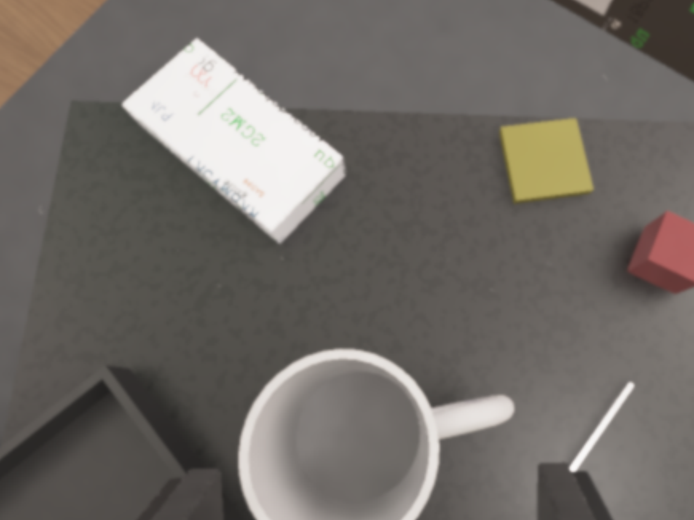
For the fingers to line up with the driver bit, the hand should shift 10 centimeters to the right.
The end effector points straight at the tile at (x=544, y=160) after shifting 8 centimeters to the right and 7 centimeters up.
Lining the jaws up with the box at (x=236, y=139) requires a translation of 9 centimeters to the left and 8 centimeters up.
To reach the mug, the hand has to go left.
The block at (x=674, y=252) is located 24 centimeters from the end effector's fingertips.
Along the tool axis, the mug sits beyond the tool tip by 17 centimeters.
